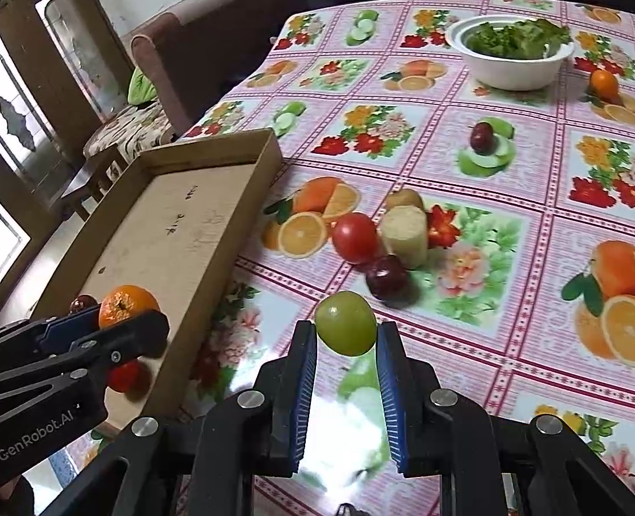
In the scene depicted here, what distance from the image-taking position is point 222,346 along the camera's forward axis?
23.7cm

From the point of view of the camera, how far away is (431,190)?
266mm

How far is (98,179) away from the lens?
154.2cm

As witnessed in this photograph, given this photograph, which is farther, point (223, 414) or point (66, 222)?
point (66, 222)

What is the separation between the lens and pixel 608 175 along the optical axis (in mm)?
210

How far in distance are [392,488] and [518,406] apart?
77 millimetres

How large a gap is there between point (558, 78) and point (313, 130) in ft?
0.987

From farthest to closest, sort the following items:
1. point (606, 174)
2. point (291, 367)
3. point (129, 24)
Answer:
point (129, 24)
point (606, 174)
point (291, 367)

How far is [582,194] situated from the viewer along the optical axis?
0.210 meters

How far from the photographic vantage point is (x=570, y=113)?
0.262 metres

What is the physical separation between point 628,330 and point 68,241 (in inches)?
121.39

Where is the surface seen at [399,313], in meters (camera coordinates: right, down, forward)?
(0.050, 0.034, 0.212)

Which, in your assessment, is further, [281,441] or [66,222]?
[66,222]

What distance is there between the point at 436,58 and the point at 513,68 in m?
0.155

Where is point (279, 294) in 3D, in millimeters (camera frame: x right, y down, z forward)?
(-27, 26, 250)

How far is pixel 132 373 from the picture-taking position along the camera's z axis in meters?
0.218

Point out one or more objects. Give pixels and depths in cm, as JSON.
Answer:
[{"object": "green fruit", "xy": [346, 322], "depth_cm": 11.8}]

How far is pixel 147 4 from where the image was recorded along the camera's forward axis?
2.139 meters
